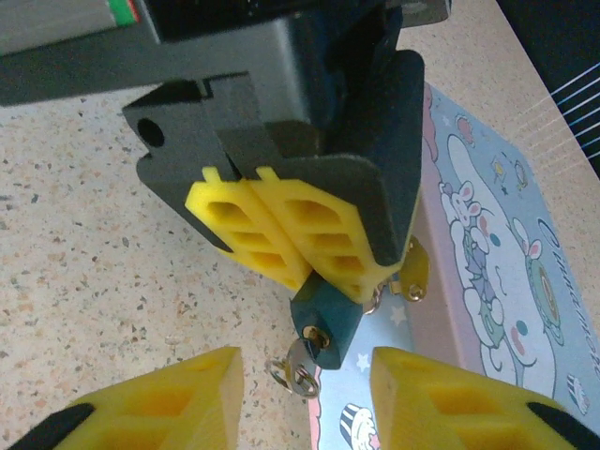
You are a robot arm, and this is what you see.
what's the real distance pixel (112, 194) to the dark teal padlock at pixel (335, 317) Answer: Approximately 12 cm.
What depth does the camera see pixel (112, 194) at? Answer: Approximately 16 cm.
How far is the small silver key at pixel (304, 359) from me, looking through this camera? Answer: Approximately 10 cm.
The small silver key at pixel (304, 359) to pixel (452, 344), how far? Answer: Approximately 5 cm.
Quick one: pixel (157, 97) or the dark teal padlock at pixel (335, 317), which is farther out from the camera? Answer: The dark teal padlock at pixel (335, 317).
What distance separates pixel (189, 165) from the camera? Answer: Approximately 7 cm.
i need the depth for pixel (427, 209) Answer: Approximately 13 cm.
